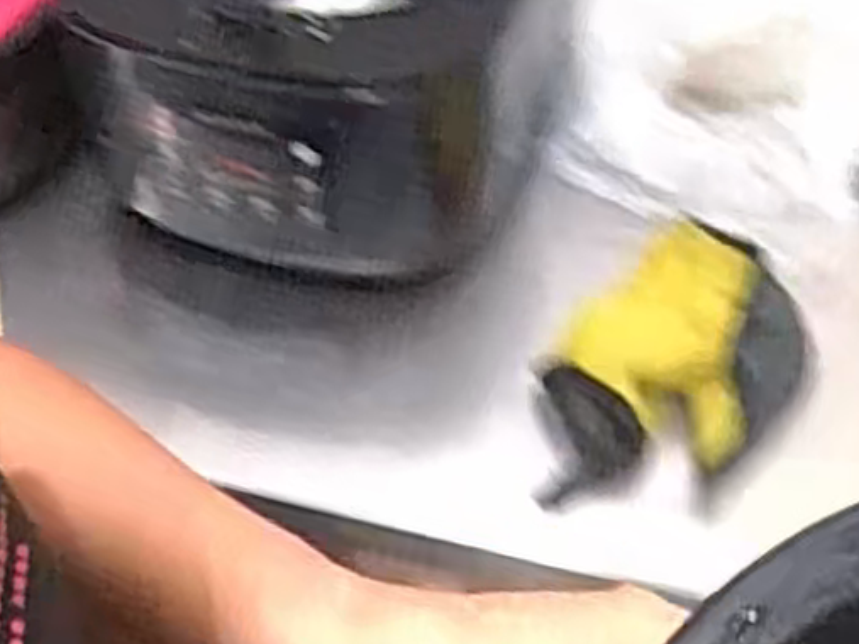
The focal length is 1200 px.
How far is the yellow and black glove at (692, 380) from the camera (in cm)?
64.5
